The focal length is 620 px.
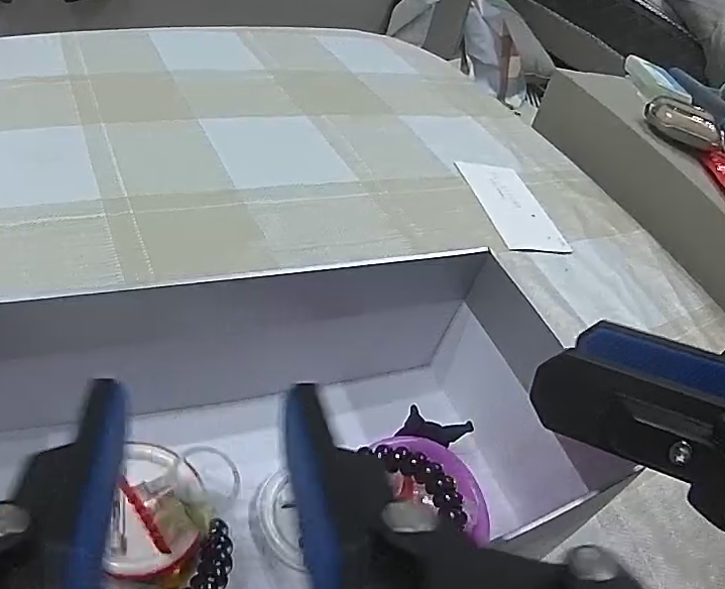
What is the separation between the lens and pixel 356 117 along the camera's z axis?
1.355ft

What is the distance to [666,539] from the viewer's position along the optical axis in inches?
9.03

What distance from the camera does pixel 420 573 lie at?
75 mm

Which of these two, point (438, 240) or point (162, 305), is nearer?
point (162, 305)

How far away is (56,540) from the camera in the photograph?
72mm

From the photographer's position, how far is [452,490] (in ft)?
0.602

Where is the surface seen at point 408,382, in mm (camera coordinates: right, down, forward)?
(19, 35, 247)

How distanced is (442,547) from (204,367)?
0.130 meters

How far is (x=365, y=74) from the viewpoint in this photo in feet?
1.563

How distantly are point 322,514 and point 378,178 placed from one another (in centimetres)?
29.2

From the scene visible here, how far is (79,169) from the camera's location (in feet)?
0.949

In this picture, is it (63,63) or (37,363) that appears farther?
(63,63)

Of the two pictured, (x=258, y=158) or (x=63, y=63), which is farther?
(x=63, y=63)

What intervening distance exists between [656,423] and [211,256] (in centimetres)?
20.6

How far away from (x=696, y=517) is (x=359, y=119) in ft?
1.042

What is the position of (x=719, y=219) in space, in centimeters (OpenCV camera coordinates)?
(25.4, -4.5, 38.1)

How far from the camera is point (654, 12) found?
60.75 inches

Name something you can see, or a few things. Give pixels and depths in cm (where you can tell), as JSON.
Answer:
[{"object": "grey open box", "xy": [201, 331], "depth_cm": 18.0}, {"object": "white card", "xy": [513, 205], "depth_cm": 38.5}, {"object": "purple ring", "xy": [477, 501]}, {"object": "clear ring", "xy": [276, 502]}]
